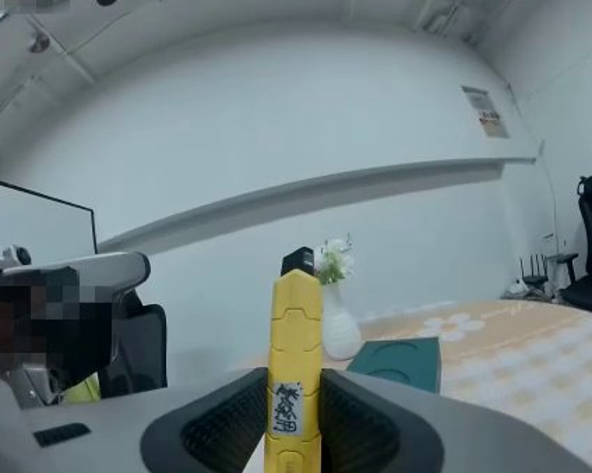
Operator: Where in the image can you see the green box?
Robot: (400, 362)
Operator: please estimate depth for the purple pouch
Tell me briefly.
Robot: I can't spot any purple pouch.
